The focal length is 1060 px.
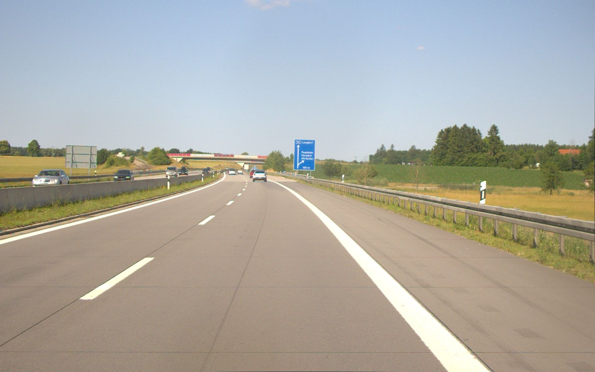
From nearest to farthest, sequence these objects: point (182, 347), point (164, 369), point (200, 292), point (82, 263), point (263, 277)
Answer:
1. point (164, 369)
2. point (182, 347)
3. point (200, 292)
4. point (263, 277)
5. point (82, 263)

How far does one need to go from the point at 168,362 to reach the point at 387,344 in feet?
6.72

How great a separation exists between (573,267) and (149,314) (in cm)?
807

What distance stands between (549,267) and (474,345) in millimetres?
7962

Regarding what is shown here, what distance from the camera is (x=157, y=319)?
10870mm

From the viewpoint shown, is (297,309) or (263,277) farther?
(263,277)

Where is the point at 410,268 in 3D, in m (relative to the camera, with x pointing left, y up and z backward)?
(-1.80, -1.35, -16.67)

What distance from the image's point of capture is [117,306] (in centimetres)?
1184

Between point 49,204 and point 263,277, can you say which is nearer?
point 263,277

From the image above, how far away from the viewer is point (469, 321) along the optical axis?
1078cm

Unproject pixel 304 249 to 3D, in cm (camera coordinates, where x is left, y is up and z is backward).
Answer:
(-18, -127, -2026)

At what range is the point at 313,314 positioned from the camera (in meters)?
11.4

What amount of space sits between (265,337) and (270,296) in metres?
3.05

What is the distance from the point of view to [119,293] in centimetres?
1311

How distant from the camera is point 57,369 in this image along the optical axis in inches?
316

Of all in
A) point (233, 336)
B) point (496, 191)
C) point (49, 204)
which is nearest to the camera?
point (233, 336)

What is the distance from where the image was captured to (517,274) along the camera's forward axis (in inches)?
617

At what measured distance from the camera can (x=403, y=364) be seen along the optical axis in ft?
27.8

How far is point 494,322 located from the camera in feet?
35.4

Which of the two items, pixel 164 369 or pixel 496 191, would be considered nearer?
pixel 164 369

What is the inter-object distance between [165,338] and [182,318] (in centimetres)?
124

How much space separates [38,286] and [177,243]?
8.12 metres

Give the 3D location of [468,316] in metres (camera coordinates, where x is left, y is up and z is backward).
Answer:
(-1.81, -1.40, -11.08)
